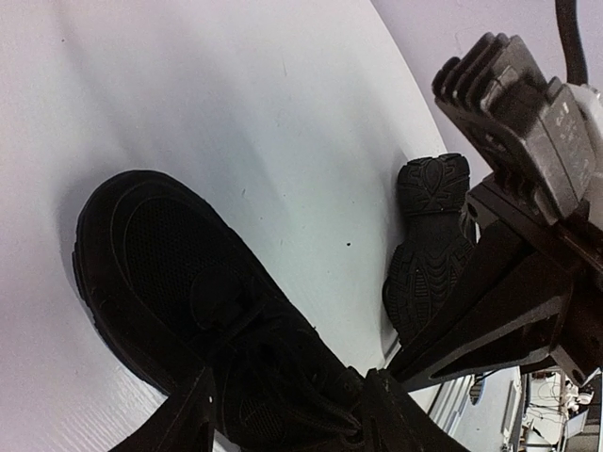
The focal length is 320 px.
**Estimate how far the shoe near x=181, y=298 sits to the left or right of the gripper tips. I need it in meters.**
Left by 0.048 meters.

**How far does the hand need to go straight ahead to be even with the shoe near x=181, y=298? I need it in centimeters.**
Around 3.9 centimeters.

